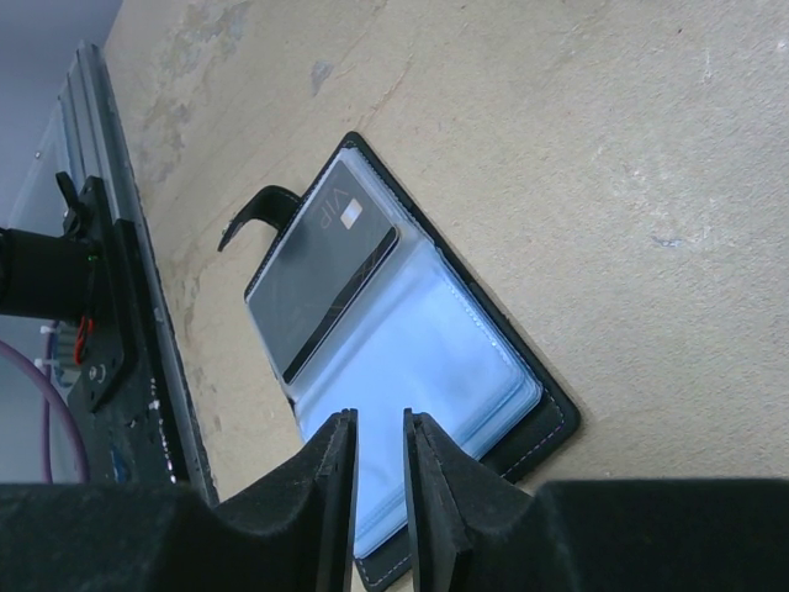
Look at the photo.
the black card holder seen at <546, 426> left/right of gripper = right
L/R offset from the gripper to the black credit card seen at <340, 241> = left by 0.017 meters
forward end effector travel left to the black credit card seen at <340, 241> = 0.088 meters
